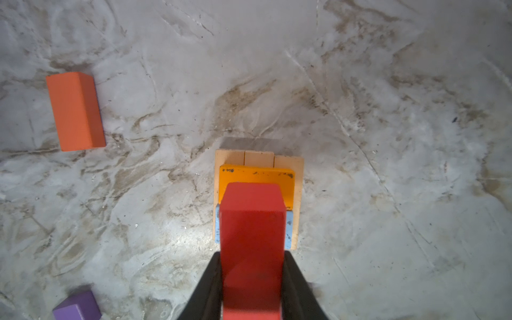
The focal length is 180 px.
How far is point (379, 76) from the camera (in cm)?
15.1
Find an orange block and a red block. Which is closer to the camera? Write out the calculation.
Orange block: at (72, 90), depth ~ 15.1 cm
Red block: at (253, 209), depth ~ 7.8 cm
Compare the depths: 7.8 < 15.1
Closer to the camera: red block
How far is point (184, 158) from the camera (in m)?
0.167
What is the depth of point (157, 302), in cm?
18.5
